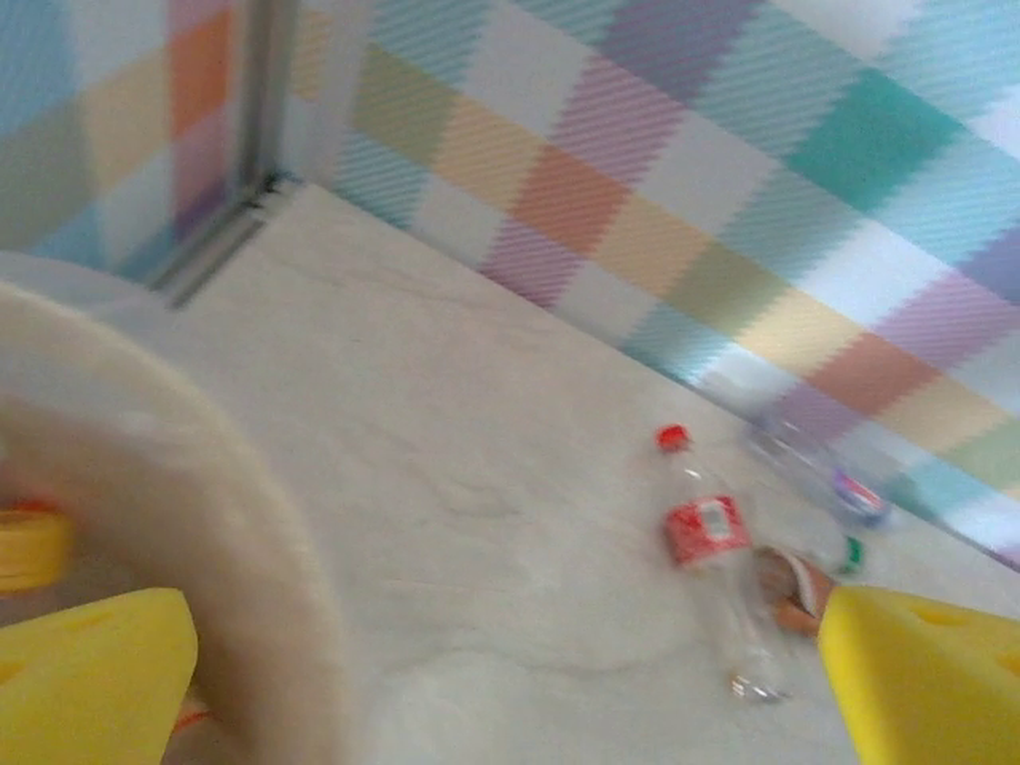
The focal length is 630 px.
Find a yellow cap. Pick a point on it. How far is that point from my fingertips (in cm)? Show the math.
Where the fingertips would meet: pixel (506, 621), depth: about 9.3 cm
Yellow cap: pixel (34, 537), depth: about 18.0 cm
Ahead = object depth - fingertip depth = 18.0 - 9.3 = 8.7 cm
Right of the fingertips: about -13.7 cm
Down from the fingertips: about 0.9 cm
Straight-line distance = sqrt(ahead^2 + right^2 + down^2) = sqrt(8.7^2 + (-13.7)^2 + 0.9^2) = 16.3 cm
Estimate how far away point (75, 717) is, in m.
0.07
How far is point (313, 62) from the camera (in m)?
0.56
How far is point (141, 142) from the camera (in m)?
0.47
